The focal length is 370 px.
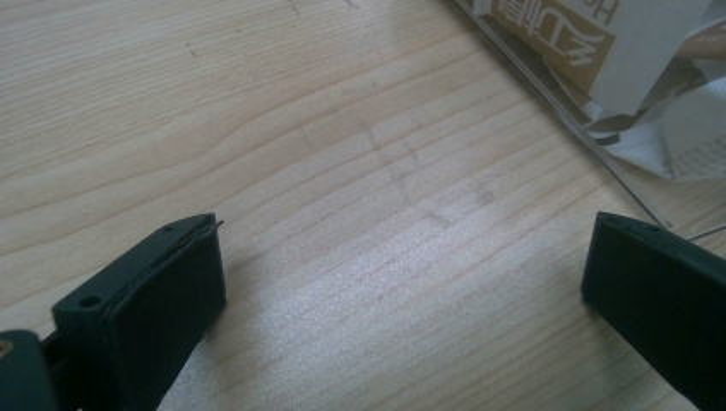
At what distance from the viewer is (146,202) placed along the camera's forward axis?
11.7cm

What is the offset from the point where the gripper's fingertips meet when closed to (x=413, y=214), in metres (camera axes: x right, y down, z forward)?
(0.006, -0.005, 0.004)

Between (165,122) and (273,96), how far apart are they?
0.038 meters

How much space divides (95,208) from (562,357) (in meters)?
0.145

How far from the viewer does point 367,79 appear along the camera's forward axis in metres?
0.137

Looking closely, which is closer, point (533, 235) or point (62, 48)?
point (533, 235)

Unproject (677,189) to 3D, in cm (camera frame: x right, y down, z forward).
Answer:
(10.4, -0.5, 12.2)

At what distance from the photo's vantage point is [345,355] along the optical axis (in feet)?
0.333

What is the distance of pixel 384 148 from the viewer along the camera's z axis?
12.6 centimetres

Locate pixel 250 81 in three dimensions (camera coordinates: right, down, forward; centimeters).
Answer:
(-4.1, -4.6, 13.6)

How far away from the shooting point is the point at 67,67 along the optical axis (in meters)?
0.136

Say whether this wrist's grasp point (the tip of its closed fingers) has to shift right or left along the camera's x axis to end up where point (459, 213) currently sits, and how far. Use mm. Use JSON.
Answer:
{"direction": "right", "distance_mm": 21}

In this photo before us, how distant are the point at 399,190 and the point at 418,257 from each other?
0.023m

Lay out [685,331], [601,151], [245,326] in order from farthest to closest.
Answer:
[601,151], [245,326], [685,331]

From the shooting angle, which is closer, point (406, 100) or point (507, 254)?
point (507, 254)

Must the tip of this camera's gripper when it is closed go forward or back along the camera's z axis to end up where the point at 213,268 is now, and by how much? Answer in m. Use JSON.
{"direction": "back", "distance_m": 0.032}

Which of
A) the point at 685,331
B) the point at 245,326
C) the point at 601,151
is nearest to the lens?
the point at 685,331

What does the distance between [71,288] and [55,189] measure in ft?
0.109

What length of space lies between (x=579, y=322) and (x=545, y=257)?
0.020 meters

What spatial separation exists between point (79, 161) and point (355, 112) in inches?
3.64

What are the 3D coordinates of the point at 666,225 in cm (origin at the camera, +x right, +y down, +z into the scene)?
(9.6, 0.6, 11.7)

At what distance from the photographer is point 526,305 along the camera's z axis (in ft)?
0.351

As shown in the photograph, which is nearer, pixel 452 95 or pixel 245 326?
pixel 245 326

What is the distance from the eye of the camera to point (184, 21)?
0.148m

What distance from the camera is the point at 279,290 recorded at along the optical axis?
0.108 metres

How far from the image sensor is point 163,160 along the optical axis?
123 mm

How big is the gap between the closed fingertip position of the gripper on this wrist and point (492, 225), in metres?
0.031
